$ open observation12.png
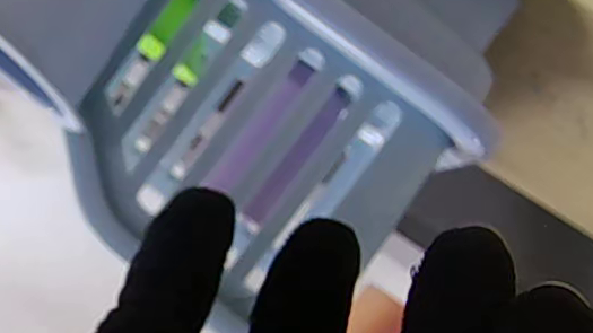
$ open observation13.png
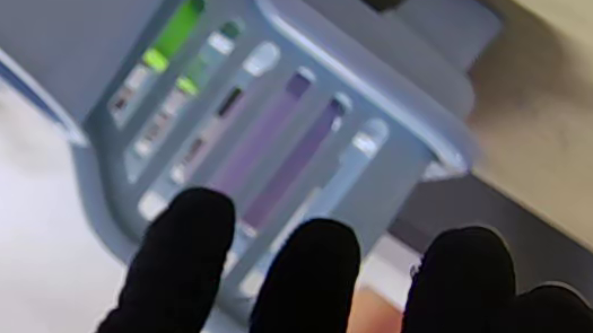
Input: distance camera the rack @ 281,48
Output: 29.4 cm
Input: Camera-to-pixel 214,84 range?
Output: 29.3 cm
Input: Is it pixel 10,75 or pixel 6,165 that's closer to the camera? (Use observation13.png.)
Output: Pixel 10,75
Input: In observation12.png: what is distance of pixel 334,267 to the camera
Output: 14.1 cm
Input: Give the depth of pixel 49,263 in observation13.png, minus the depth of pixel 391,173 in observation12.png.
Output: 44.5 cm
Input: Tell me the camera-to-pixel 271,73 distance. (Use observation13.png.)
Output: 29.5 cm
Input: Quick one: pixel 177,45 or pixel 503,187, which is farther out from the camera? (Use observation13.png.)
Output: Pixel 503,187
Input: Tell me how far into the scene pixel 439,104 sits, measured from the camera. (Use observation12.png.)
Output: 27.0 cm
